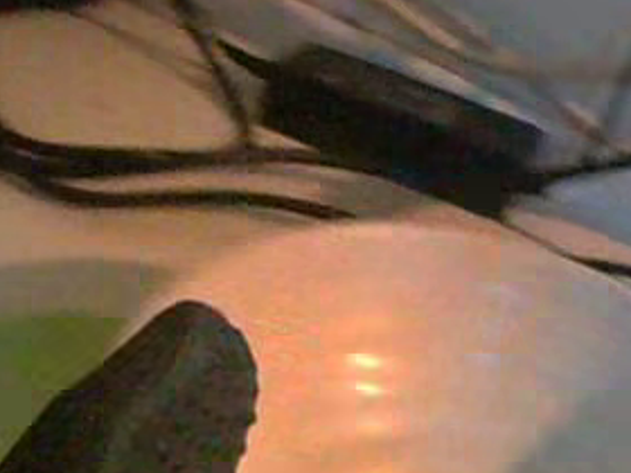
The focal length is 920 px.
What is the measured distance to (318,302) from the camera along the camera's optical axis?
9.00 inches

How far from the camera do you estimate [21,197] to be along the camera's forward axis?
1.166 feet

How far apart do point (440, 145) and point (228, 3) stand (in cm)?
15.5

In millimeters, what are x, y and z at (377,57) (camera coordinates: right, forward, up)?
(31, 464, 88)

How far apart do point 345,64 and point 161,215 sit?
0.138m

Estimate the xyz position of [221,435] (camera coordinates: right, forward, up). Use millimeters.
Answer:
(-9, 94, -20)

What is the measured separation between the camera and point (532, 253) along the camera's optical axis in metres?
0.250

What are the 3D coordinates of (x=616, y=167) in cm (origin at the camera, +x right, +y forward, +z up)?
(12.1, 36.0, 2.7)

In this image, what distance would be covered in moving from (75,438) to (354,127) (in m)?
0.362

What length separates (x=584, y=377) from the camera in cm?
24.3

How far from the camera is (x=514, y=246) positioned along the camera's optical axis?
249mm

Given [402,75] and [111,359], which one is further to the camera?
[402,75]

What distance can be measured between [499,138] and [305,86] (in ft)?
0.303

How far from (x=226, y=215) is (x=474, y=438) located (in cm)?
16.2

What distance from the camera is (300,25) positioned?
0.484 m

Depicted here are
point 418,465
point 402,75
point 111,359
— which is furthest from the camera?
point 402,75

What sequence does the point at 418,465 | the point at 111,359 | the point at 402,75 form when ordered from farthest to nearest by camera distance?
the point at 402,75, the point at 418,465, the point at 111,359

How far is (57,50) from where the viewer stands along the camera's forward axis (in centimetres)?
46.2

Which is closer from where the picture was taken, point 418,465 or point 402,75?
point 418,465

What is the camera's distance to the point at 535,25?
42.0 cm

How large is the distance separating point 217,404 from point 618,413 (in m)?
0.173

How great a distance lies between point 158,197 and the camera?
367 mm
